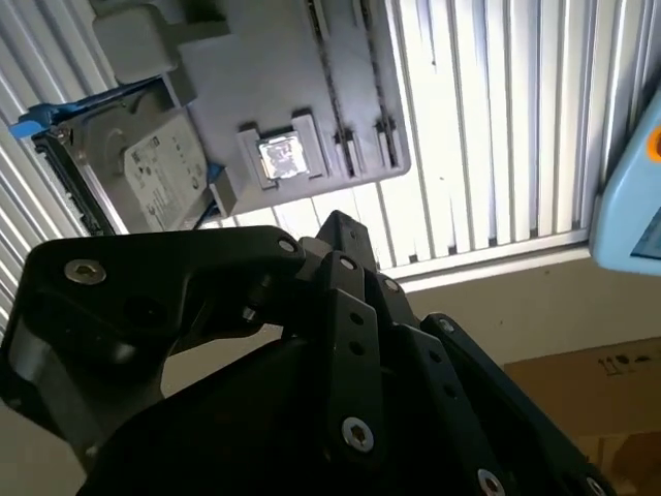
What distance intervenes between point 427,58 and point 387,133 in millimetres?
65

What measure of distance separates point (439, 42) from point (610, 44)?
13.3 cm

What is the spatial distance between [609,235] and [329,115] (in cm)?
27.0

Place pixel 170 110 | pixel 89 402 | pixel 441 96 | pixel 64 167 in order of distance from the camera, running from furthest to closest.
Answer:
1. pixel 441 96
2. pixel 170 110
3. pixel 64 167
4. pixel 89 402

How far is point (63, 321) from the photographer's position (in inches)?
2.60

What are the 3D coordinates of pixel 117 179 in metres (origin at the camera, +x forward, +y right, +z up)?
(0.231, -0.121, 0.039)

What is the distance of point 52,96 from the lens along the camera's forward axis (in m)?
0.338

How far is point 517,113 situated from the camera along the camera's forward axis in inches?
13.40

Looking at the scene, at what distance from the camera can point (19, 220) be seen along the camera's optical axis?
1.307 feet

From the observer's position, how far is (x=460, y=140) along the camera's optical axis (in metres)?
0.354

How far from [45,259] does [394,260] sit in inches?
14.46

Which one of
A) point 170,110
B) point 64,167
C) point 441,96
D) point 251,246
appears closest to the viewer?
point 251,246

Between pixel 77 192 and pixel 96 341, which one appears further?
pixel 77 192

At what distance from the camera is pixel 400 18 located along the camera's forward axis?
305mm

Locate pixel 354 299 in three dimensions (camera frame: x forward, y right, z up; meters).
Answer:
(0.098, 0.006, -0.012)

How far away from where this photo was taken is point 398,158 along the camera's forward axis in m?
0.332

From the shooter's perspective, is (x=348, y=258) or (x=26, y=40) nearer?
(x=348, y=258)

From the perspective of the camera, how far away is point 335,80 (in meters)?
0.321

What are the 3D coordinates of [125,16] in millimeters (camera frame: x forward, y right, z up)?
(182, -92, 104)

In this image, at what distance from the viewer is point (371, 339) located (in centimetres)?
8.7

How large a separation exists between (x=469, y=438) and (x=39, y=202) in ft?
1.461

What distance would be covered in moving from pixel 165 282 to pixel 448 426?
0.059m

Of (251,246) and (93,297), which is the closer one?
(93,297)
